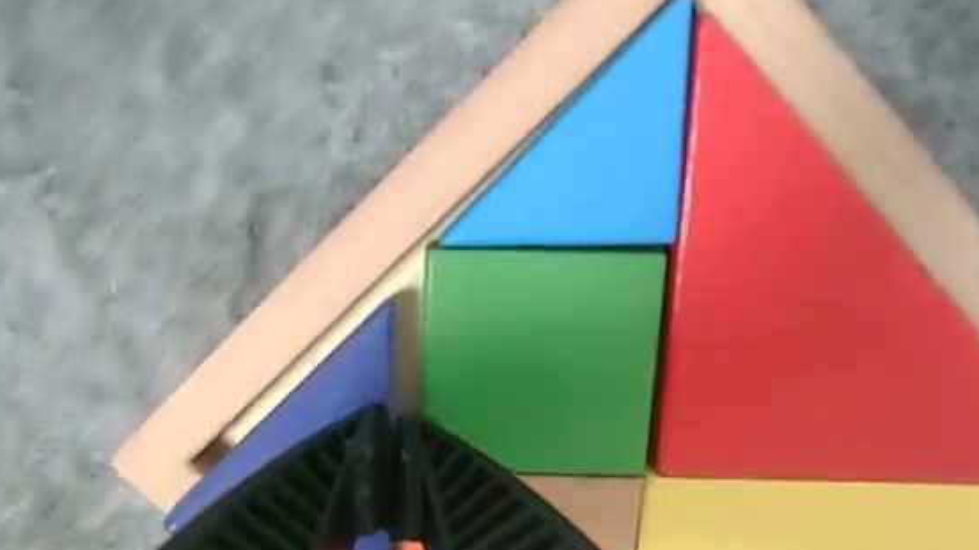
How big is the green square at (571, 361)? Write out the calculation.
Real size ≈ 3.5 cm
Opposite edges: (424, 360), (655, 362)
Size in the image = √((655 - 424)² + (362 - 360)²) = 231 px
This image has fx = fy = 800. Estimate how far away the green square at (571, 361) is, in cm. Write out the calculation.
Distance from the camera = focal length · real size / size in the image = 800 · 3.5 / 231 = 12.1 cm
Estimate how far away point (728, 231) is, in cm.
11.7
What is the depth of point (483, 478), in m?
0.111
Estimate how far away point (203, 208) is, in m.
0.125
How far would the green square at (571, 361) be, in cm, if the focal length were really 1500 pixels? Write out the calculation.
Distance from the camera = focal length · real size / size in the image = 1500 · 3.5 / 231 = 22.7 cm
